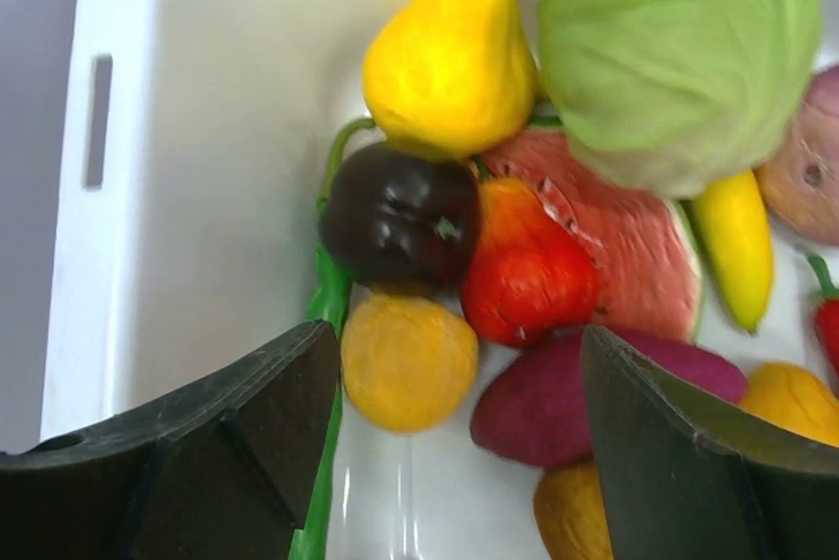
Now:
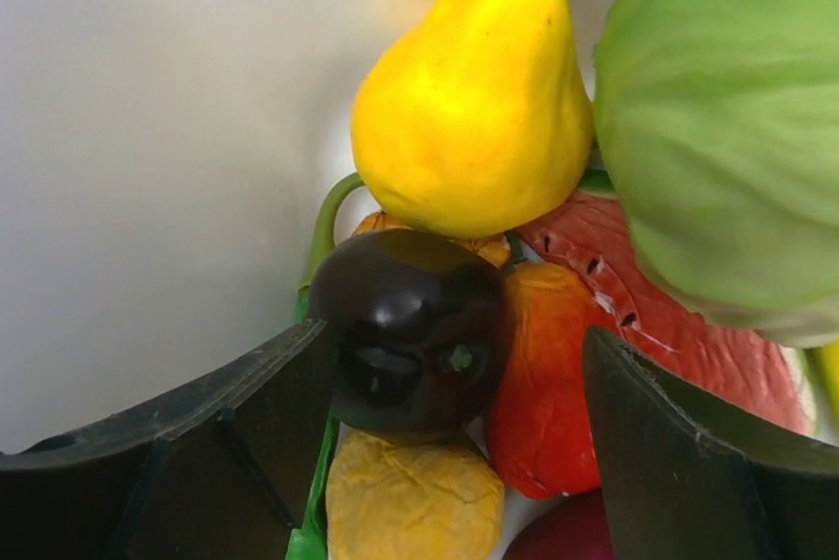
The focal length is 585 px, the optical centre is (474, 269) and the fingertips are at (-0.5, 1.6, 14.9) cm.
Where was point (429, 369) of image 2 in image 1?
[423, 230]
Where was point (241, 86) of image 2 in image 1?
[287, 53]
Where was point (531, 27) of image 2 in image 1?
out of view
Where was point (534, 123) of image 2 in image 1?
[491, 62]
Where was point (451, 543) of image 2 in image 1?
[439, 364]
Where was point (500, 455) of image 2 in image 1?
[473, 307]
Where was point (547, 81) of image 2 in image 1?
[500, 33]
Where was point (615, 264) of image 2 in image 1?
[558, 182]
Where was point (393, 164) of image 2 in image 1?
[393, 92]
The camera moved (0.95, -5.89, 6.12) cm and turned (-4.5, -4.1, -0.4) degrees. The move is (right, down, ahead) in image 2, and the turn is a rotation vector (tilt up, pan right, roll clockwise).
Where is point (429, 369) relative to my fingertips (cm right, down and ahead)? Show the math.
Same point in image 1: (423, 230)
Lens distortion: small
Corrected for the turn = (423, 230) rotated by (4.5, 4.1, 0.4) degrees = (465, 184)
Disparity in y = 184 − 369 = -185 px
Pixels from centre = 184 − 269 = -85 px
Depth = (focal length × move down − pixels from centre × move ahead) / disparity = (585 × (-5.89) − (-85) × 6.12) / (-185) = (-3445.65 − (-520.2)) / (-185) = -2925.45 / (-185) = 15.8 cm
Right of the camera = (x − centre x) × depth / focal length = (429 − 474) × 15.8 / 585 = -1.2 cm
Down from the camera = (y − centre y) × depth / focal length = (369 − 269) × 15.8 / 585 = 2.7 cm
From the fingertips = (right, down, depth) − fingertips = (-1.2, 2.7, 15.8) − (-0.5, 1.6, 14.9) = (-0.7, 1.1, 0.9) cm
Is that point where the fingertips would close? maybe
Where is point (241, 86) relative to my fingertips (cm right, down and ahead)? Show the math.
Same point in image 1: (287, 53)
Lens distortion: small
Corrected for the turn = (287, 53) rotated by (4.5, 4.1, 0.4) degrees = (329, 3)
Disparity in x = 329 − 241 = 88 px
Pixels from centre = 329 − 474 = -145 px
Depth = (focal length × move right − pixels from centre × move ahead) / disparity = (585 × 0.95 − (-145) × 6.12) / 88 = (555.75 − (-887.4)) / 88 = 1443.15 / 88 = 16.4 cm
Right of the camera = (x − centre x) × depth / focal length = (241 − 474) × 16.4 / 585 = -6.5 cm
Down from the camera = (y − centre y) × depth / focal length = (86 − 269) × 16.4 / 585 = -5.1 cm
From the fingertips = (right, down, depth) − fingertips = (-6.5, -5.1, 16.4) − (-0.5, 1.6, 14.9) = (-6.0, -6.7, 1.5) cm
Is that point where the fingertips would close? no
